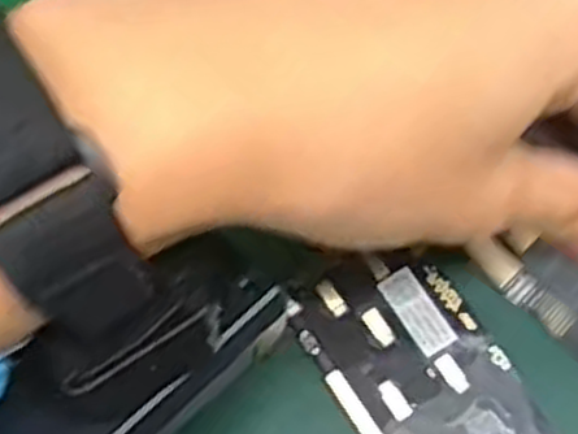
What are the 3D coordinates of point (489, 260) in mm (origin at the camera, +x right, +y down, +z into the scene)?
(56, 12, 288)

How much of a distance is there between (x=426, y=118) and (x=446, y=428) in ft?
0.33

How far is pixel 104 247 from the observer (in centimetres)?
18.7

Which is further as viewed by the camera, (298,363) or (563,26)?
(298,363)

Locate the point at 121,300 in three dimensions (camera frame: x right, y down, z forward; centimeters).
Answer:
(-3.5, 1.8, 21.6)

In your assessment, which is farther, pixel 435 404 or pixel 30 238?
pixel 435 404

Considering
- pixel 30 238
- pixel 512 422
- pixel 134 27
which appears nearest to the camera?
pixel 30 238

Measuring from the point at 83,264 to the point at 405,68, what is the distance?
7.3 cm

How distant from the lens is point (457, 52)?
0.21 m

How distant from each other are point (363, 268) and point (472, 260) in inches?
1.21

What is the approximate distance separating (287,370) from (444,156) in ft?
0.30

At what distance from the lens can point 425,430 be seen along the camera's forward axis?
0.27 metres

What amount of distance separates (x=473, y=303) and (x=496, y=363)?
0.71 inches

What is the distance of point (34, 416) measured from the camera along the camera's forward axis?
0.716 ft

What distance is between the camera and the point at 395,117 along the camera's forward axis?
0.678 feet

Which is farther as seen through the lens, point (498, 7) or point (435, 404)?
point (435, 404)

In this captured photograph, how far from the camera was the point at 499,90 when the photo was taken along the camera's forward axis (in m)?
0.22

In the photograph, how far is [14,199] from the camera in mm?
180

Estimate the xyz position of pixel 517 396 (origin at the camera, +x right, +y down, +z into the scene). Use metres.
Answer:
(0.062, 0.049, 0.275)

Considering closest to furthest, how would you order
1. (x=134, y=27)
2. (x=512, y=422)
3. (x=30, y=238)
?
(x=30, y=238)
(x=134, y=27)
(x=512, y=422)

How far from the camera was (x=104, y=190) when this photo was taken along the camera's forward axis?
0.604 feet

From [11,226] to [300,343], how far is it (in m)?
0.12

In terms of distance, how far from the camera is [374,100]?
202 millimetres
